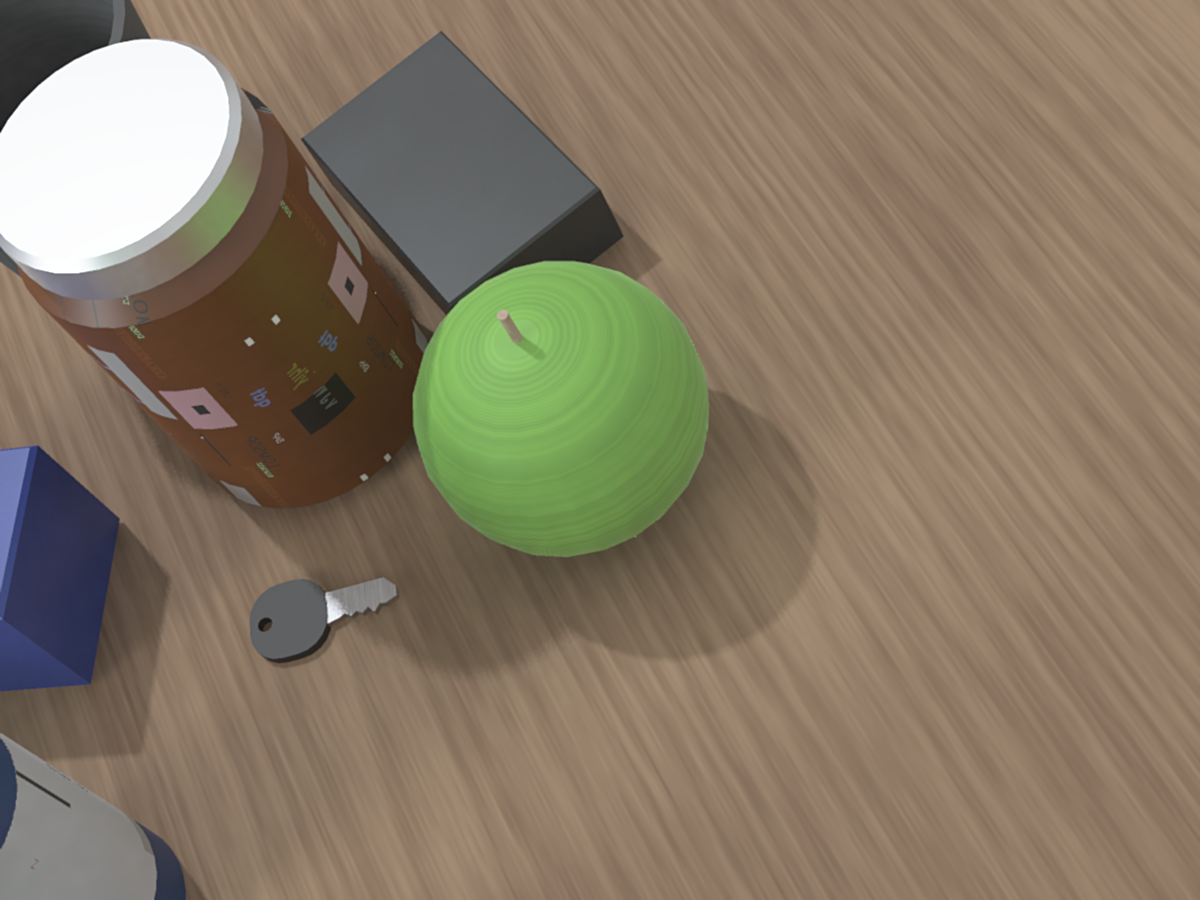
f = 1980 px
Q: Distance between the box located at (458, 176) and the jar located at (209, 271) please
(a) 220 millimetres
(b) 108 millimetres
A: b
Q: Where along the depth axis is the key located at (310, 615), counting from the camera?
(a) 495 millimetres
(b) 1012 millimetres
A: a
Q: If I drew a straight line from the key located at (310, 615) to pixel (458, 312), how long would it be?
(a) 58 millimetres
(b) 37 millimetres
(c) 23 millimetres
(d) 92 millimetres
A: d
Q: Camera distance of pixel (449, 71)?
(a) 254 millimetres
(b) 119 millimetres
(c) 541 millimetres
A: c
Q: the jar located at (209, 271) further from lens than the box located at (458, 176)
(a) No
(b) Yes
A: a
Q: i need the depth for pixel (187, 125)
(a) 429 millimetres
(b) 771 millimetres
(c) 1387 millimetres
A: a
